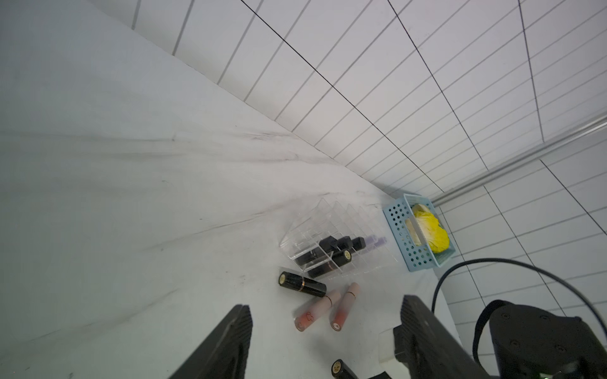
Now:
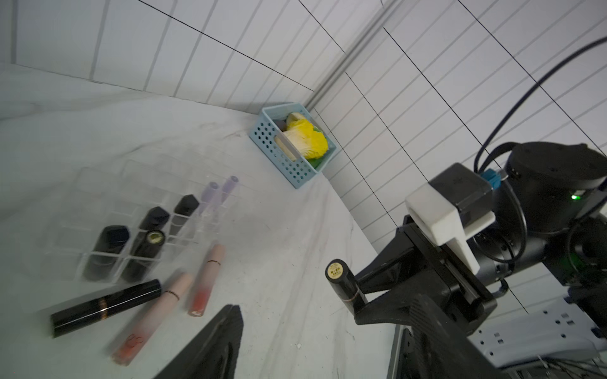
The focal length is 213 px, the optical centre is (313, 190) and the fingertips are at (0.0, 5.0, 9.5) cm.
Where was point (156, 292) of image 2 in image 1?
[323, 293]
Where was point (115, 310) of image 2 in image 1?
[305, 289]
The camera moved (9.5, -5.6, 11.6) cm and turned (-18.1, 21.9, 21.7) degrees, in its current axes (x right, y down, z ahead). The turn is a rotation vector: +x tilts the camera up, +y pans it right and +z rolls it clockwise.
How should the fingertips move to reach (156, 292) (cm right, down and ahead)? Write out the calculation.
In image 1: (323, 293)
Lens distortion: small
Without the rotation = (323, 293) rotated by (18.1, -21.9, -21.7) degrees = (267, 226)
Shift in x = 267 - 156 = 111 px
Pixels from centre = 267 - 313 = -46 px
Depth = (focal length * move right - pixels from centre * move ahead) / shift = (213 * 9.5 - (-46) * 11.6) / 111 = (2023.5 - (-533.6)) / 111 = 2557.1 / 111 = 23.0 cm
Right of the camera: about -17.1 cm
Down from the camera: about 10.4 cm
Offset = (right, down, depth) - fingertips = (-17.1, 10.4, 23.0) - (0.0, 5.0, 9.5) = (-17.1, 5.4, 13.5) cm
Would the fingertips close on that exact spot? no
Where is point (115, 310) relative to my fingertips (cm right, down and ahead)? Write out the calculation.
In image 1: (305, 289)
Lens distortion: small
Without the rotation = (305, 289) rotated by (18.1, -21.9, -21.7) degrees = (249, 231)
Shift in x = 249 - 115 = 134 px
Pixels from centre = 249 - 313 = -64 px
Depth = (focal length * move right - pixels from centre * move ahead) / shift = (213 * 9.5 - (-64) * 11.6) / 134 = (2023.5 - (-742.4)) / 134 = 2765.9 / 134 = 20.6 cm
Right of the camera: about -19.2 cm
Down from the camera: about 10.8 cm
Offset = (right, down, depth) - fingertips = (-19.2, 10.8, 20.6) - (0.0, 5.0, 9.5) = (-19.2, 5.8, 11.1) cm
Would the fingertips close on that exact spot? no
